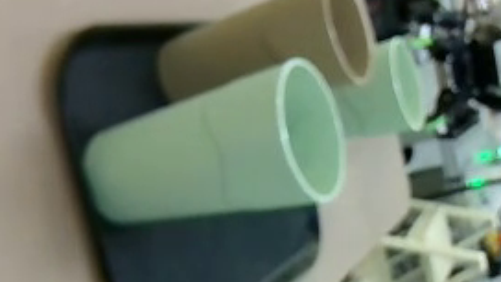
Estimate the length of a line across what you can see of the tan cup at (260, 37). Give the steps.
True span ≈ 16.8 cm
Endpoints: (165, 46), (371, 27)
Span in the image = √((371 − 165)² + (46 − 27)²) = 207 px
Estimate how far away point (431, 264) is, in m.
2.021
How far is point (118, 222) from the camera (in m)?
0.465
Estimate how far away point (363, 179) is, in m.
0.917
